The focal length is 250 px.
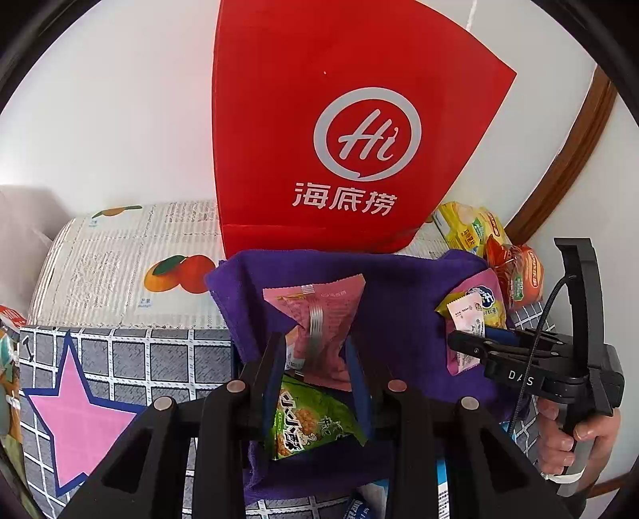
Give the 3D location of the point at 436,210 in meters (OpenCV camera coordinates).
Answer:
(0.205, -0.113, 0.369)

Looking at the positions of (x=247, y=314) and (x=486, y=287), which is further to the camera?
(x=486, y=287)

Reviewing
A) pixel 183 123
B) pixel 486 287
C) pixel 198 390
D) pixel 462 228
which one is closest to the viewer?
pixel 198 390

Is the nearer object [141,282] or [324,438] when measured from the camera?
[324,438]

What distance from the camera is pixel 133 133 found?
19.0 centimetres

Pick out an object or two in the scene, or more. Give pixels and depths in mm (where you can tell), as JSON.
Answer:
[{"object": "pink star", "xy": [80, 419]}, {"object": "red paper bag", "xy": [340, 120], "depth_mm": 143}, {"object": "green packet", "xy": [312, 415], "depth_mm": 143}, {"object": "pink packet", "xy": [320, 311], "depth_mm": 174}]

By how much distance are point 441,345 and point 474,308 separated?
6.6 cm

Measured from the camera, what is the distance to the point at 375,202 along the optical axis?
8.55 inches

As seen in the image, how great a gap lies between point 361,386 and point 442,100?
0.19 m

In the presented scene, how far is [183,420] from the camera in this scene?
0.203 feet

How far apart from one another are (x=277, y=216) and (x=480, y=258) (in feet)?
0.93

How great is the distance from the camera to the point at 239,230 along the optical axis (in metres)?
0.23

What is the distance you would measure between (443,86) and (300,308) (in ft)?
0.65

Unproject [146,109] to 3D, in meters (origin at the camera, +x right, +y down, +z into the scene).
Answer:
(-0.187, -0.186, 0.174)

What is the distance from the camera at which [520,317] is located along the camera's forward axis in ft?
1.02

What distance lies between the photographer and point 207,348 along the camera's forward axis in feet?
0.64

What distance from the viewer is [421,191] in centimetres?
21.2

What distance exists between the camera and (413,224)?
0.26m
